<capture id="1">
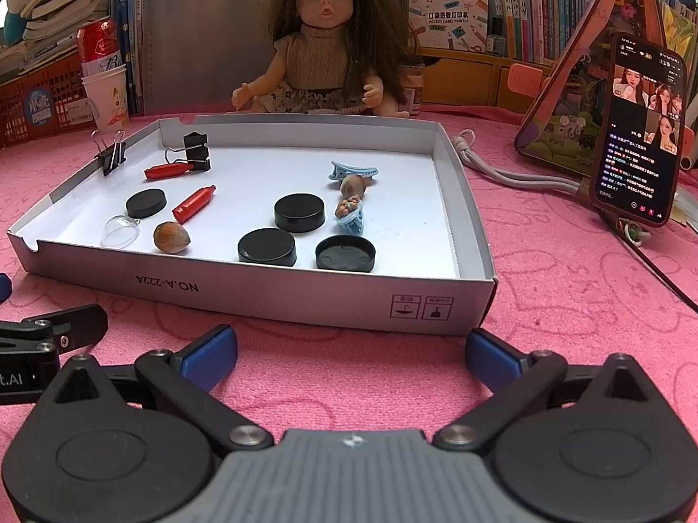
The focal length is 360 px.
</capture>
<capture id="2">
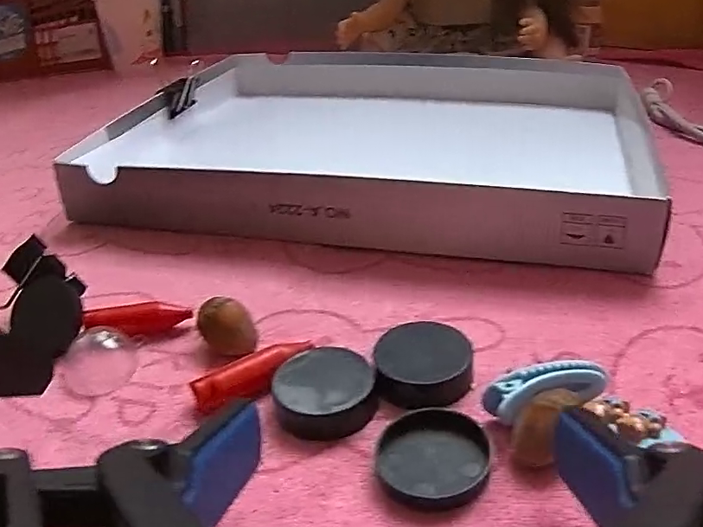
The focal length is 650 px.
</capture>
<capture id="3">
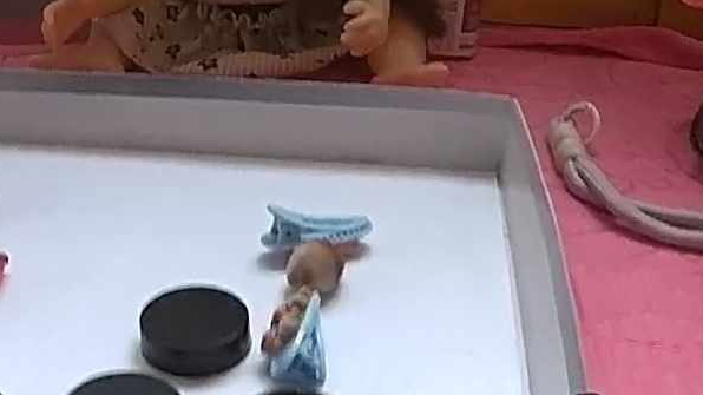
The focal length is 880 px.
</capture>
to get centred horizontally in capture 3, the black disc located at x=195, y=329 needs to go right.
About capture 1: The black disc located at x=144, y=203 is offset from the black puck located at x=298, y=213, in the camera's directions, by 4.9 inches left, 0.4 inches up and 0.5 inches forward.
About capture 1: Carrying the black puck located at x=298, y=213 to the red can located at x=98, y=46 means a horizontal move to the left in the frame.
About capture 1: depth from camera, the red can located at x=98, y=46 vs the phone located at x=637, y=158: farther
